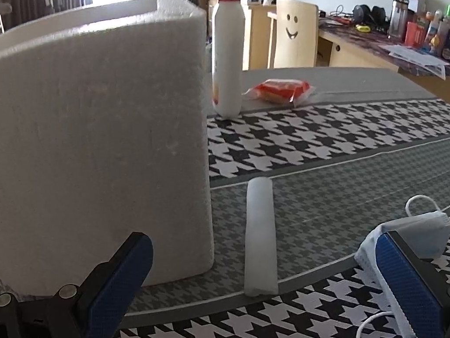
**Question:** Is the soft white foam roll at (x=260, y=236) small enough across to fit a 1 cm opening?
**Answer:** no

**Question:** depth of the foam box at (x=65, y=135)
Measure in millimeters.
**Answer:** 80 mm

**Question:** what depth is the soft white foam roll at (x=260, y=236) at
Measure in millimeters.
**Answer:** 193 mm

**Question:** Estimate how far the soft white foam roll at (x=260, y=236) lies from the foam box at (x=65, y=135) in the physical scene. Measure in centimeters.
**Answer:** 15.0 cm

